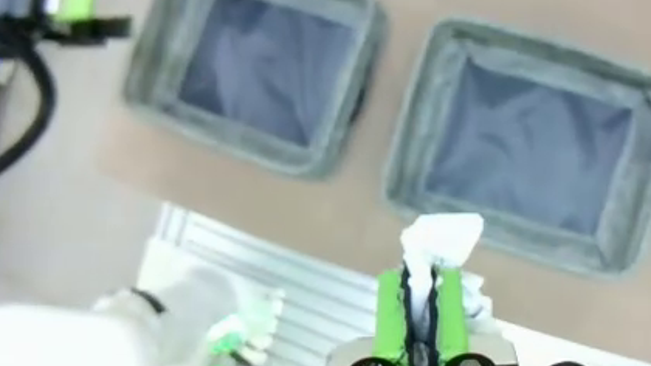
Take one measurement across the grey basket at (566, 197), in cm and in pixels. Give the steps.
Physical size ≈ 23.7 cm
Opposite edges: (501, 246), (564, 45)
Apparent size = √((564 − 501)² + (246 − 45)²) = 211 px
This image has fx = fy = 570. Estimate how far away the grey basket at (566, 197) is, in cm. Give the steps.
Distance = focal length × physical size / apparent size = 570 × 23.7 / 211 = 64.0 cm
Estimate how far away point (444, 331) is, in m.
0.12
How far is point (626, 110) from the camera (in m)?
0.63
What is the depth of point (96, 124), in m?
1.72
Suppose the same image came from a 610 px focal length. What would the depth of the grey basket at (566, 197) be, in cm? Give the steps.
Distance = focal length × physical size / apparent size = 610 × 23.7 / 211 = 68.5 cm
